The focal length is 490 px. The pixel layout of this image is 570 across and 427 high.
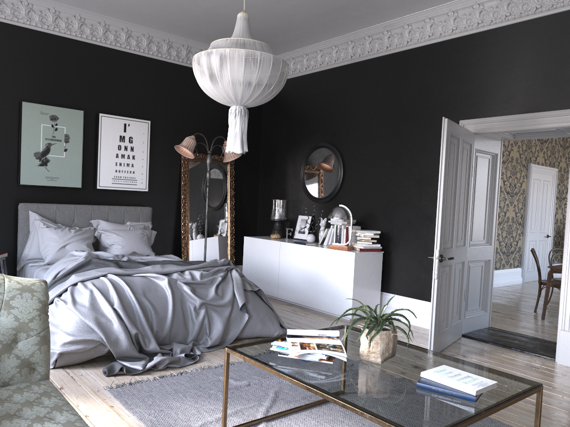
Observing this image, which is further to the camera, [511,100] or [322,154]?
[322,154]

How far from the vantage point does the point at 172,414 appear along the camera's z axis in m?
3.32

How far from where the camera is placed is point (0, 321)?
265 cm

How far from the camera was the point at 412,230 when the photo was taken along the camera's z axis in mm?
6305

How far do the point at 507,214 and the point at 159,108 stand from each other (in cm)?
701

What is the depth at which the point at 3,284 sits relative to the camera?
107 inches

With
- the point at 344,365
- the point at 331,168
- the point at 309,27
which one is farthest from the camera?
the point at 331,168

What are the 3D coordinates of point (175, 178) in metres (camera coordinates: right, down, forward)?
(-1.71, -0.71, 7.74)

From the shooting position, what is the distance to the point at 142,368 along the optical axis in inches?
159

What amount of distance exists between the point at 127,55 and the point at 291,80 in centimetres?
260

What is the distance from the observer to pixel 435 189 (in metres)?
6.05

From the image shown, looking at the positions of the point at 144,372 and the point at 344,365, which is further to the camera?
the point at 144,372

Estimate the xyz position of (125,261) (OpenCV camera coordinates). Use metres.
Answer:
(-1.70, 0.41, 5.27)

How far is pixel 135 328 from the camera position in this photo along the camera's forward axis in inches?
169

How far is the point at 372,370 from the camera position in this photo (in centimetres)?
273

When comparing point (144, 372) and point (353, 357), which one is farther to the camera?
point (144, 372)

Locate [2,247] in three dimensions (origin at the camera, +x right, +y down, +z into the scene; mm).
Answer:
(-3581, 302, 6256)

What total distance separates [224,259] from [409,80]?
330cm

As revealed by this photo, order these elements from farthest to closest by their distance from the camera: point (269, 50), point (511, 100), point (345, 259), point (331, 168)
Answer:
point (331, 168)
point (345, 259)
point (511, 100)
point (269, 50)

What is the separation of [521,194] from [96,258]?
868 centimetres

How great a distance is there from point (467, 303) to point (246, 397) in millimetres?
3370

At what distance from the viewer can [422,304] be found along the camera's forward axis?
6.16 metres

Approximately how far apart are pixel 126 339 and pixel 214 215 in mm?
4050
